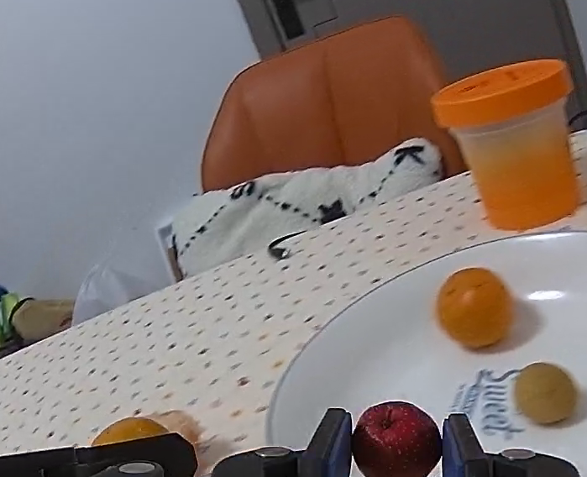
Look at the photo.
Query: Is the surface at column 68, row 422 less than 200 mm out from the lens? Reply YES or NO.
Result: NO
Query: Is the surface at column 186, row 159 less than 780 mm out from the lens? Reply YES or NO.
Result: NO
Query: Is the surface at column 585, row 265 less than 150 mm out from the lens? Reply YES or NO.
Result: NO
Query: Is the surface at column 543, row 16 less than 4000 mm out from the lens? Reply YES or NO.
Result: YES
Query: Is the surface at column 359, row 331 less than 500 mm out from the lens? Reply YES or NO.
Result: YES
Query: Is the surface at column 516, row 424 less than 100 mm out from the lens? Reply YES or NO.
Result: NO
